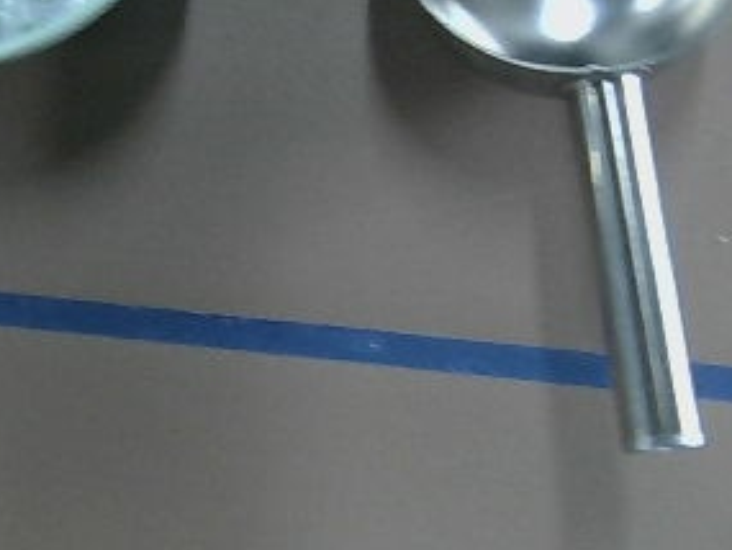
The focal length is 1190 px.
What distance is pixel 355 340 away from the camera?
0.344 metres

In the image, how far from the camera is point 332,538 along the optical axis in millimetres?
341

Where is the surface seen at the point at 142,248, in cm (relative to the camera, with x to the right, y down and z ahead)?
(-6.5, -0.8, 34.3)

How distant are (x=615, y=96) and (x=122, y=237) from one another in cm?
14.4

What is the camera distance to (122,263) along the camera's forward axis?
0.343 m

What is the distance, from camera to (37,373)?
341mm

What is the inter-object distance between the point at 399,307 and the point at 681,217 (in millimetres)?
85

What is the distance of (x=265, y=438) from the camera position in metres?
0.342

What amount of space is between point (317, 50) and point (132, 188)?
0.068m

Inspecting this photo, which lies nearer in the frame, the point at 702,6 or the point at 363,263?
the point at 702,6

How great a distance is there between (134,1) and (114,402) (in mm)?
118

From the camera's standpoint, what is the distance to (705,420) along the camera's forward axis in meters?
0.346

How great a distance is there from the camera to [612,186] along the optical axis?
30.2 centimetres

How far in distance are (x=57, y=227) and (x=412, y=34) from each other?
118 millimetres

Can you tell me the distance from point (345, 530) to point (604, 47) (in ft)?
0.498

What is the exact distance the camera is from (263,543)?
13.42 inches

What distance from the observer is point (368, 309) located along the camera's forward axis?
0.344m

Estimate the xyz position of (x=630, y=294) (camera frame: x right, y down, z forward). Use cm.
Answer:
(6.5, 0.5, 29.6)

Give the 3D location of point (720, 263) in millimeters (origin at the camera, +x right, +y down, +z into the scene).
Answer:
(101, -3, 348)

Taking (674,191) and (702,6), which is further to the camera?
(674,191)
